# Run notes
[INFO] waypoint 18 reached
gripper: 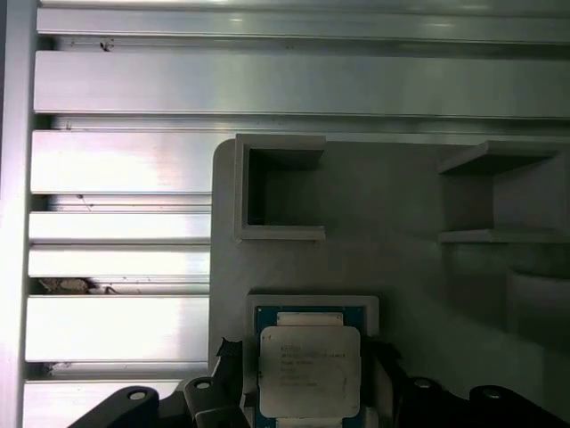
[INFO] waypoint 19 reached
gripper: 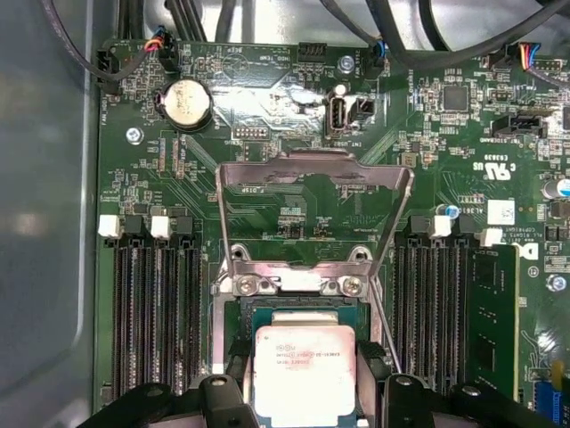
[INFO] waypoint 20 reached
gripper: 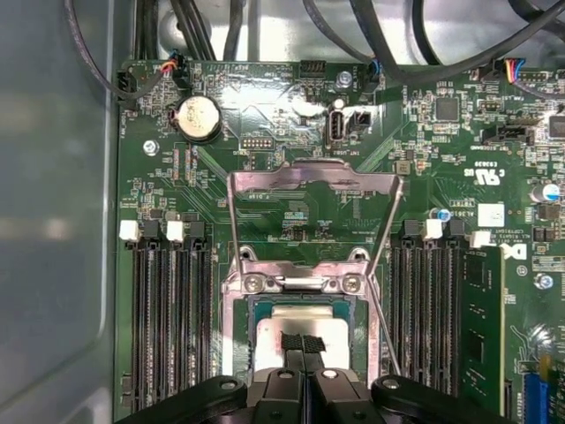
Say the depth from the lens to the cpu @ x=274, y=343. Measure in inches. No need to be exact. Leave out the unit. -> 6
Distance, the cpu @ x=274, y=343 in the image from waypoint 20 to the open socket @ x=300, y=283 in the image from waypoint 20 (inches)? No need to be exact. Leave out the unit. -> 1
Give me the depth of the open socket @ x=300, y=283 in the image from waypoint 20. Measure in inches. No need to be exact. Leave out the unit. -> 7
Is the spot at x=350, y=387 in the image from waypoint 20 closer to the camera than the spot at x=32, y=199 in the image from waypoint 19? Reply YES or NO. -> YES
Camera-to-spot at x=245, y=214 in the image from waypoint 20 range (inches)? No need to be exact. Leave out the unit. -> 7
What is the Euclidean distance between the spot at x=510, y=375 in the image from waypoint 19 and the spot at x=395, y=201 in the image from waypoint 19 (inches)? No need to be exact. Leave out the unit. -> 3
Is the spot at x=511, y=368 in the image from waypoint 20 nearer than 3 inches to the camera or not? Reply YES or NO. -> NO
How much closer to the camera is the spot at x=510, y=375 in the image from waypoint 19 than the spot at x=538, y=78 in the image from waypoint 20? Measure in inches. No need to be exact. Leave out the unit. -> 2
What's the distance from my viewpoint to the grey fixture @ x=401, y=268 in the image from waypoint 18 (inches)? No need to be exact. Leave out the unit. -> 7
